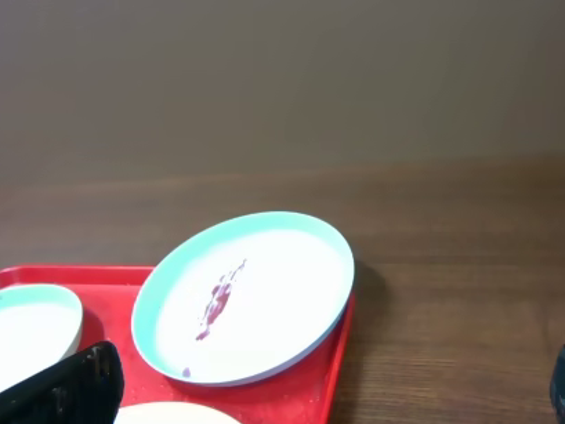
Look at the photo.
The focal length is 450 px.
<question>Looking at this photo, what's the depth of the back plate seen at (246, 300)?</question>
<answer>About 38.4 centimeters.</answer>
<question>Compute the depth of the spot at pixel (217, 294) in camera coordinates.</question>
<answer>About 39.5 centimeters.</answer>
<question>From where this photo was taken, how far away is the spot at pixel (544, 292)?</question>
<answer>About 33.6 centimeters.</answer>
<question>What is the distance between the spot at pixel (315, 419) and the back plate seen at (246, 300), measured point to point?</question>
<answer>About 12.5 centimeters.</answer>
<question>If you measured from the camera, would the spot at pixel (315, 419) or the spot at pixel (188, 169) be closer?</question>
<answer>The spot at pixel (315, 419).</answer>
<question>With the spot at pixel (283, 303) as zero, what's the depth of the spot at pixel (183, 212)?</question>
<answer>About 22.6 centimeters.</answer>
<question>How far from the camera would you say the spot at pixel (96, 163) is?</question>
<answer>About 74.4 centimeters.</answer>
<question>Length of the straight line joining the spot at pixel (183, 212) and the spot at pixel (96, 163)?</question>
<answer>About 23.3 centimeters.</answer>
